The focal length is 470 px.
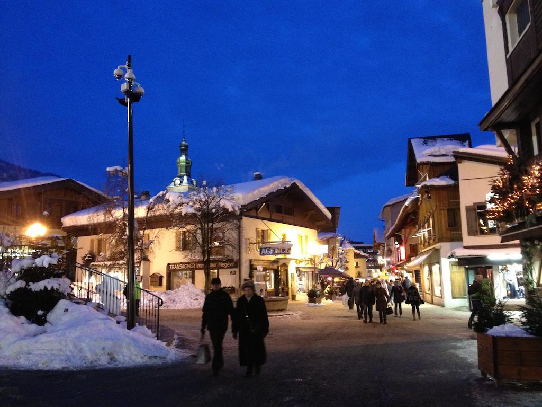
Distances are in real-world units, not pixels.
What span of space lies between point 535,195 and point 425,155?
77.8ft

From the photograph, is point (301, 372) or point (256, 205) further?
point (256, 205)

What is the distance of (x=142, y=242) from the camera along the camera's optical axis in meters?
33.4

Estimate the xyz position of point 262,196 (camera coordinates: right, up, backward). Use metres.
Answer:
(-0.60, 0.52, -34.28)

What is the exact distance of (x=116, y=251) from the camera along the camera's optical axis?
33.7 metres

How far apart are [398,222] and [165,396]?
40699 millimetres

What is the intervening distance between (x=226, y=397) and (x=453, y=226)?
24.3 meters

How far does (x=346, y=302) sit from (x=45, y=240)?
1817cm

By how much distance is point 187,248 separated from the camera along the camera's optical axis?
34.3m

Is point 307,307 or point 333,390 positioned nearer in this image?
point 333,390

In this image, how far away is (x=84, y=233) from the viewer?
41.0m

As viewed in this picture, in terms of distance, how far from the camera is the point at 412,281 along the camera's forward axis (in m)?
43.5

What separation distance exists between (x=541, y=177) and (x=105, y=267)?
3107 centimetres

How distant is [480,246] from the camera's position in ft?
84.7

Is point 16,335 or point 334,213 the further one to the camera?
point 334,213

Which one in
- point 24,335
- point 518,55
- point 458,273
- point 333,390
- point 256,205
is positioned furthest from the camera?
point 256,205

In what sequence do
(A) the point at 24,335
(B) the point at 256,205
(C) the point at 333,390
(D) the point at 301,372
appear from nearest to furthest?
(C) the point at 333,390, (D) the point at 301,372, (A) the point at 24,335, (B) the point at 256,205

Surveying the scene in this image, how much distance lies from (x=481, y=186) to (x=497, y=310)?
783 inches

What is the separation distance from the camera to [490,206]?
13773 millimetres

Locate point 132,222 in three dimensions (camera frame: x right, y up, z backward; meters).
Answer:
(-3.59, -0.49, -12.21)

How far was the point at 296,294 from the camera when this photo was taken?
124ft

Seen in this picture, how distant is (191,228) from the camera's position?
33.7 meters

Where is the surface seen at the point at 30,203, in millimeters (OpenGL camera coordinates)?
(-21245, -23, -41688)
